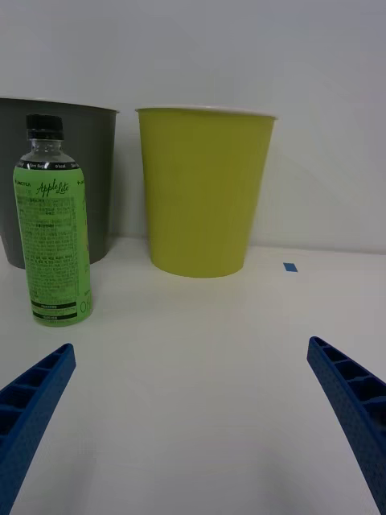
In the actual world, the green bottle near <50, 194> is how far from the gray bin near <90, 138> in cm? Format: JSON

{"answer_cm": 17.3}

Compute the depth of the green bottle in camera coordinates. In cm, please. Format: JSON

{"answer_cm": 28.1}

Guess the length of the green bottle. In cm, please. Format: JSON

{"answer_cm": 20.4}

Estimate the distance between the camera and the gray bin. In cm, please. Format: JSON

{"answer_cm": 42.0}

